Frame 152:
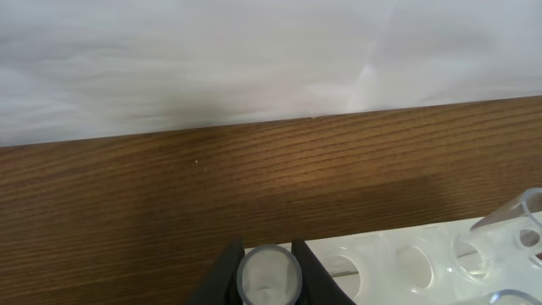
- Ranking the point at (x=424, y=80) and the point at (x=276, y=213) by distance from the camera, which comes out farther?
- Between the point at (x=424, y=80) and the point at (x=276, y=213), the greater distance from the camera belongs to the point at (x=424, y=80).
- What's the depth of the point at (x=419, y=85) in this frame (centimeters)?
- The estimated depth of the point at (x=419, y=85) from the camera is 26.3 centimetres.
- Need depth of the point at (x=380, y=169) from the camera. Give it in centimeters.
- The estimated depth of the point at (x=380, y=169) from the camera is 24.5 centimetres.
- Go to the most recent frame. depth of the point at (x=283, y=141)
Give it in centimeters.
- The distance between the lens and the point at (x=283, y=141) is 25.9 centimetres.
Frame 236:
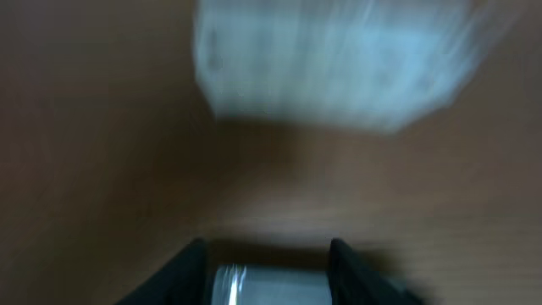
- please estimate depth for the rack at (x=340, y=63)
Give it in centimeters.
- The distance between the lens and the rack at (x=340, y=63) is 21.6 centimetres.
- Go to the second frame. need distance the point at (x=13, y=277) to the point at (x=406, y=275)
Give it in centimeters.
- The real-world distance between the point at (x=13, y=277) and the point at (x=406, y=275) is approximately 34.1 centimetres.
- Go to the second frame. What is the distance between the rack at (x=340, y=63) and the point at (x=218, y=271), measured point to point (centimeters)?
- The point at (x=218, y=271) lies at a distance from the rack at (x=340, y=63) of about 20.2 centimetres.
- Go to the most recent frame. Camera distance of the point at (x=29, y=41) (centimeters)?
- From where the picture was taken, the point at (x=29, y=41) is about 25.8 centimetres away.
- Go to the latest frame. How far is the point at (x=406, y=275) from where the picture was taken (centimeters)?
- From where the picture was taken, the point at (x=406, y=275) is about 23.7 centimetres away.
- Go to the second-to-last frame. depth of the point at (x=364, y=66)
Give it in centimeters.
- The z-distance from the camera to the point at (x=364, y=66) is 23.4 centimetres.
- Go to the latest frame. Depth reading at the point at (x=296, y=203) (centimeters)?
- Relative to the camera, the point at (x=296, y=203) sits at a depth of 24.4 centimetres.
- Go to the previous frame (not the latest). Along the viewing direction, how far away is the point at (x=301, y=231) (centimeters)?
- From where the picture was taken, the point at (x=301, y=231) is about 21.1 centimetres away.
